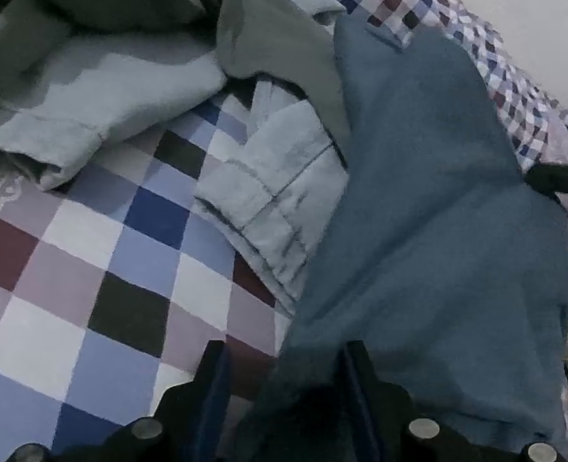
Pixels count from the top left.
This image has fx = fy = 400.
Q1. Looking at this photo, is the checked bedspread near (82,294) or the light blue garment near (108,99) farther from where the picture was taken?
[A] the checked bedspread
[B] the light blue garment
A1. [B]

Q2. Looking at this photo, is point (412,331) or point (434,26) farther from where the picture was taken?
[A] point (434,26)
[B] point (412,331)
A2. [A]

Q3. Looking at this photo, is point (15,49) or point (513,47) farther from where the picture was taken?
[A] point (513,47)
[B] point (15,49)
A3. [A]

